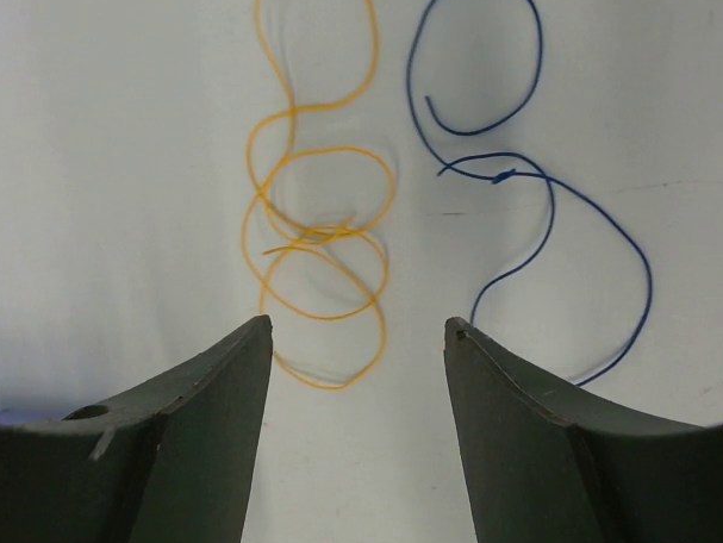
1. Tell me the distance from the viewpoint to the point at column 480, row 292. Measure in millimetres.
That's 261 mm.
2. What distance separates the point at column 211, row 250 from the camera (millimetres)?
Looks like 325 mm.
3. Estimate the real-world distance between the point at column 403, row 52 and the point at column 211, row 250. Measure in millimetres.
My estimate is 180 mm.
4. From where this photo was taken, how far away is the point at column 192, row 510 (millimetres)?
That's 79 mm.
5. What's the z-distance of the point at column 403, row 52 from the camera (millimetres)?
Its depth is about 251 mm.
